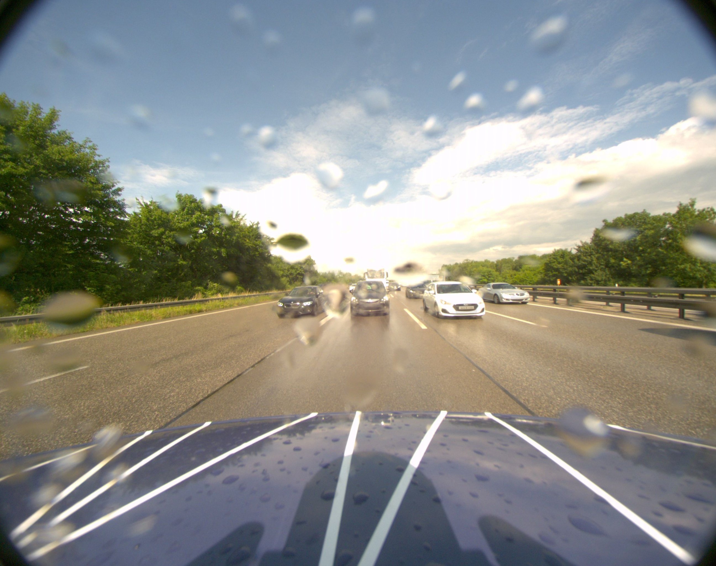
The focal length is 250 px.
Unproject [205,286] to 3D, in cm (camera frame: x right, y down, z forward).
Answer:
(-1357, 7, 2225)

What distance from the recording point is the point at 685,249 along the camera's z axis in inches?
1198

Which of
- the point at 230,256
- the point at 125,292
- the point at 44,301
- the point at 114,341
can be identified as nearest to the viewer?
the point at 114,341

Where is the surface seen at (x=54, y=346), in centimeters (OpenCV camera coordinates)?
(-932, 184, 769)

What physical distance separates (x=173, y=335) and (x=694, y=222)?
49005 mm

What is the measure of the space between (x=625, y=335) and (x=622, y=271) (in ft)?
148

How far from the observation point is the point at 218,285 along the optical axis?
2296 centimetres

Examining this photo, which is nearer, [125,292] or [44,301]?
[44,301]

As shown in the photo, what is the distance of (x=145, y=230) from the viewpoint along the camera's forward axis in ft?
57.7

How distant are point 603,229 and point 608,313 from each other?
139 ft

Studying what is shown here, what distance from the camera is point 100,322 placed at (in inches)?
405

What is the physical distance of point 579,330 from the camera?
750 cm

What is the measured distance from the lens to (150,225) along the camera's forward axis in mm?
17988

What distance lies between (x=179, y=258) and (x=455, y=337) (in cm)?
2123

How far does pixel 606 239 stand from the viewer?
40.6 m

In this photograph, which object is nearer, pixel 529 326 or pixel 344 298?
pixel 529 326

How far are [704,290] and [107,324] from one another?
61.5ft

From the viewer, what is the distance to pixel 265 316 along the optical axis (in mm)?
13305

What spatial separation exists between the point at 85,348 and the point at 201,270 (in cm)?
1635

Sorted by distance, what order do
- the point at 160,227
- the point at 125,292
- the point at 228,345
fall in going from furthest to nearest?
the point at 160,227 → the point at 125,292 → the point at 228,345

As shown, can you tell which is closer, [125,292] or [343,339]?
[343,339]

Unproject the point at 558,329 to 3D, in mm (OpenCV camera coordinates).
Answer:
(6242, 1360, 7879)

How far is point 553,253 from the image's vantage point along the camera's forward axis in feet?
168
